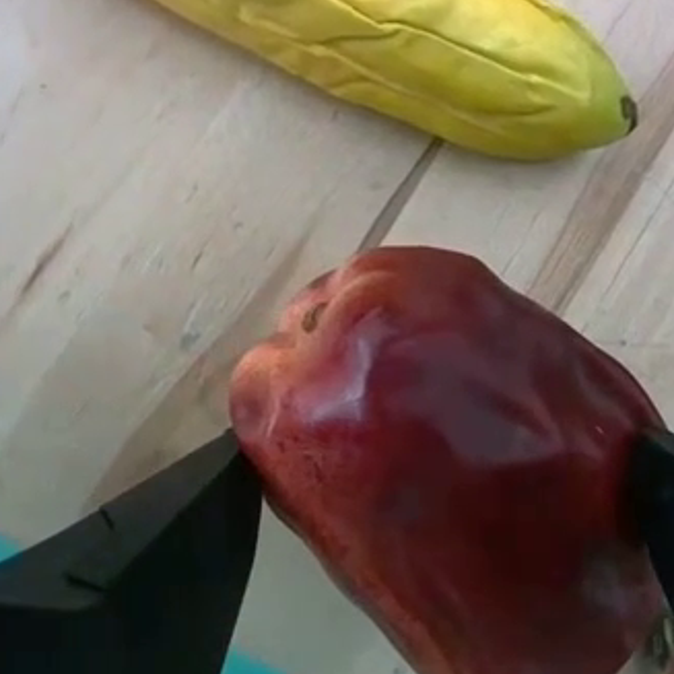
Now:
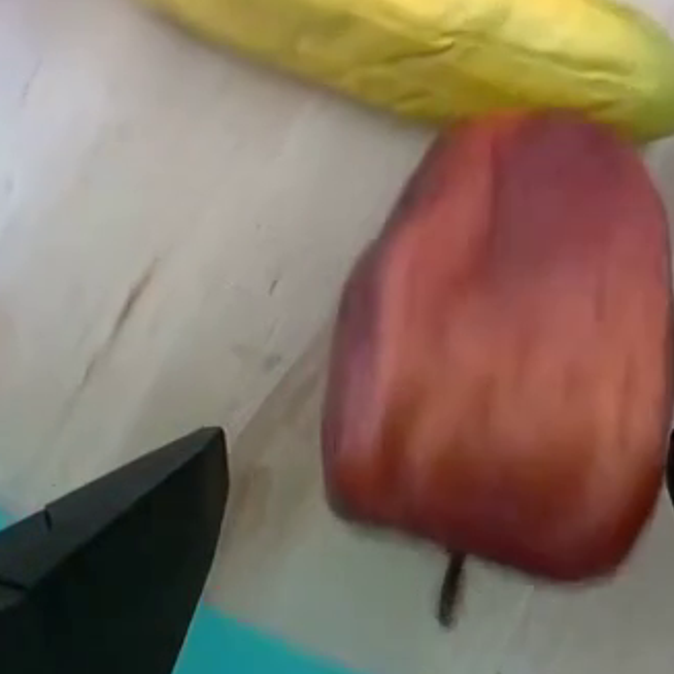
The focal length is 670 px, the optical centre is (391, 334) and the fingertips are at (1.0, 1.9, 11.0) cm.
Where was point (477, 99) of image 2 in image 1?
[416, 90]
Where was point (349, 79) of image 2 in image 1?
[289, 55]
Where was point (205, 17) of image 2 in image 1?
out of view
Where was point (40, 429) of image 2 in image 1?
out of view
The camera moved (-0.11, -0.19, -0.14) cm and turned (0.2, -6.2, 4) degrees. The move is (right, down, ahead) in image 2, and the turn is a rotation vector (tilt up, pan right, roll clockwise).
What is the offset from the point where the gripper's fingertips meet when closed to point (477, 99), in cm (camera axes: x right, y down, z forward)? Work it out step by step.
In image 1: (416, 90)
Lens distortion: small
Corrected for the turn = (416, 90) rotated by (-0.2, 6.2, -4) degrees = (472, 87)
Disparity in y = 87 - 99 = -12 px
Pixels from centre = 87 - 334 = -247 px
Depth = (focal length · move down - pixels from centre · move ahead) / disparity = (670 · (-0.19) - (-247) · (-0.14)) / (-12) = (-127.3 - 34.58) / (-12) = -161.88 / (-12) = 13.5 cm
Right of the camera = (x - centre x) · depth / focal length = (477 - 391) · 13.5 / 670 = 1.7 cm
Down from the camera = (y - centre y) · depth / focal length = (99 - 334) · 13.5 / 670 = -4.7 cm
From the fingertips = (right, down, depth) - fingertips = (1.7, -4.7, 13.5) - (1.0, 1.9, 11.0) = (0.7, -6.6, 2.5) cm
Is that point where the fingertips would close? no
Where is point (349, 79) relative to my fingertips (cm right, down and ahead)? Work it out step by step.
In image 1: (289, 55)
Lens distortion: small
Corrected for the turn = (289, 55) rotated by (-0.2, 6.2, -4) degrees = (344, 66)
Disparity in y = 66 - 79 = -13 px
Pixels from centre = 66 - 334 = -268 px
Depth = (focal length · move down - pixels from centre · move ahead) / disparity = (670 · (-0.19) - (-268) · (-0.14)) / (-13) = (-127.3 - 37.52) / (-13) = -164.82 / (-13) = 12.7 cm
Right of the camera = (x - centre x) · depth / focal length = (349 - 391) · 12.7 / 670 = -0.8 cm
Down from the camera = (y - centre y) · depth / focal length = (79 - 334) · 12.7 / 670 = -4.8 cm
From the fingertips = (right, down, depth) - fingertips = (-0.8, -4.8, 12.7) - (1.0, 1.9, 11.0) = (-1.8, -6.7, 1.7) cm
Is that point where the fingertips would close? no
